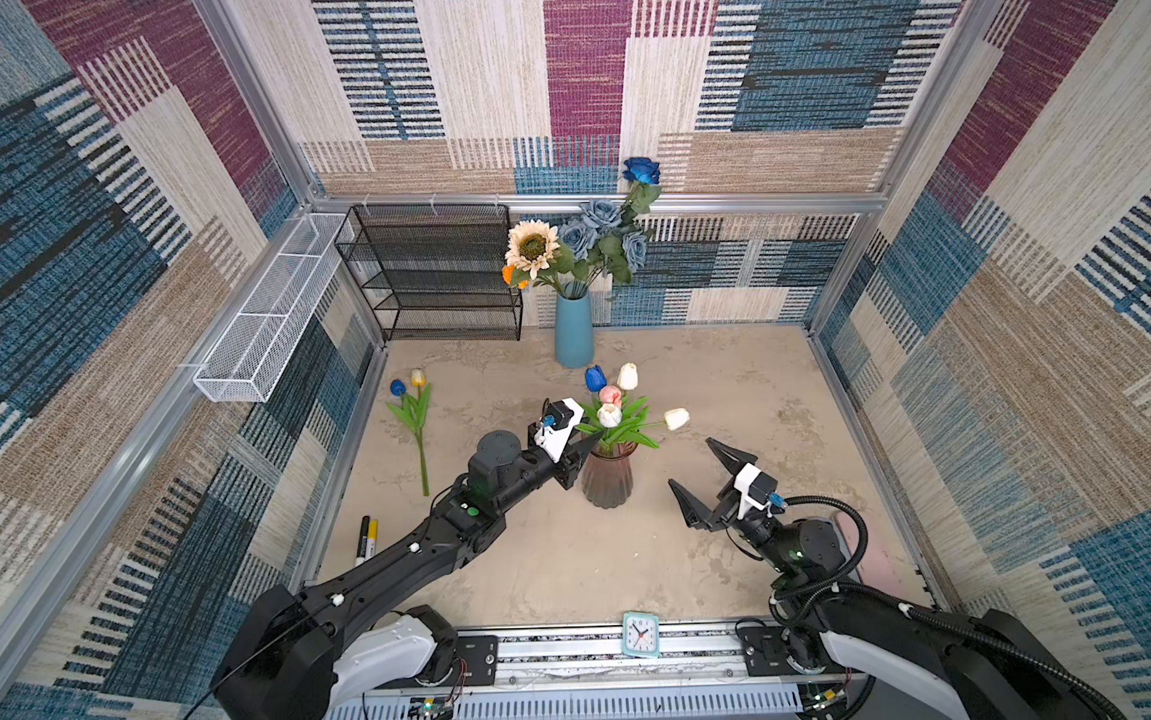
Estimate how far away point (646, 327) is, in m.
1.280
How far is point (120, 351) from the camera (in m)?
0.559
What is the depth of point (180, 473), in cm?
64.1
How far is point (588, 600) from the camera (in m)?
0.815
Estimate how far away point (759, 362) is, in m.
1.178
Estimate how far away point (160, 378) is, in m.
0.614
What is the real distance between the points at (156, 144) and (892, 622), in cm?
111.0
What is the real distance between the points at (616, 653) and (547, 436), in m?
0.413
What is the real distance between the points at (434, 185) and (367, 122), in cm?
15.8
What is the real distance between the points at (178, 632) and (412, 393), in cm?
57.6
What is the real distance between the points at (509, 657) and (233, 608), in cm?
45.1
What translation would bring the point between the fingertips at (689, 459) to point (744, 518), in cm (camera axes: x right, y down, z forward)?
6.9, 7.7, -5.1
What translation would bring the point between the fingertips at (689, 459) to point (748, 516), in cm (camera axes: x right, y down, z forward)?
7.4, 7.5, -5.2
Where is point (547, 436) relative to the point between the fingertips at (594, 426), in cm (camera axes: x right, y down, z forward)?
-6.9, 0.0, -11.5
